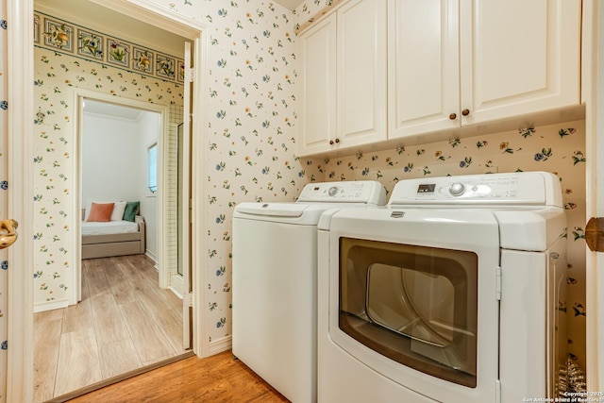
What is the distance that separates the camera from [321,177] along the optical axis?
2.29 m

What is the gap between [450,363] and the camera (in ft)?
2.62

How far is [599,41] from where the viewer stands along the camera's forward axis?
0.46 metres

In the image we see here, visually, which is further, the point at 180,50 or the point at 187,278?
the point at 180,50

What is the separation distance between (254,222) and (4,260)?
1021 millimetres

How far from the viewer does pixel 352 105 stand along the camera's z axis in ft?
5.58

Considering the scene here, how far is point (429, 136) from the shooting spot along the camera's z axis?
1.46 meters

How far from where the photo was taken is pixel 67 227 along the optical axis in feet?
8.32

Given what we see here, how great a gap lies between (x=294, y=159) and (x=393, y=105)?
867 millimetres

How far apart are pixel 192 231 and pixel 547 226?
67.5 inches

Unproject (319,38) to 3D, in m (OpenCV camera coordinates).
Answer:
(0.12, -1.17, 1.93)

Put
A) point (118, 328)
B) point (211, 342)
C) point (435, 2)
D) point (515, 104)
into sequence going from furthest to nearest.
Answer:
point (118, 328) > point (211, 342) > point (435, 2) > point (515, 104)

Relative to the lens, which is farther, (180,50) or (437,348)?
(180,50)

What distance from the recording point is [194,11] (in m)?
1.63

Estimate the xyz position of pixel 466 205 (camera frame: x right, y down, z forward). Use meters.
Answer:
(0.70, 0.02, 1.15)

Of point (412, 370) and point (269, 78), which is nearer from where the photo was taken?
point (412, 370)

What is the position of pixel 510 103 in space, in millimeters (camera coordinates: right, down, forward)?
(865, -408, 1122)

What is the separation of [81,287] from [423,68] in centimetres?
363

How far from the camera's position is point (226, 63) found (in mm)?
1762

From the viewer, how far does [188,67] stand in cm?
177

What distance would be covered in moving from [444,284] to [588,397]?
1.17 ft

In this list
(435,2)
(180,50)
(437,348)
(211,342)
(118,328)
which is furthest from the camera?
(180,50)

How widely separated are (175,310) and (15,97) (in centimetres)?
189
